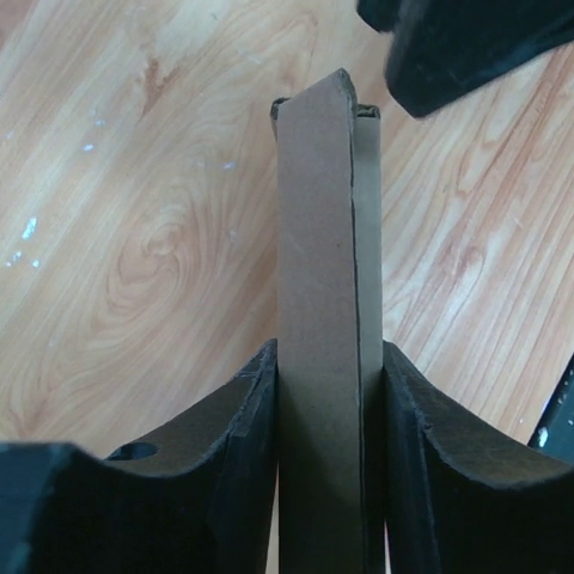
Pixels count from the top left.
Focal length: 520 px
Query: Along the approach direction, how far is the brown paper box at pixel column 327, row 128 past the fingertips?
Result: around 0.7 inches
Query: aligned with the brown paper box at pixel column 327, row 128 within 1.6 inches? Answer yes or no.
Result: no
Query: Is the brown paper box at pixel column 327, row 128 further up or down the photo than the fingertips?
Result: up
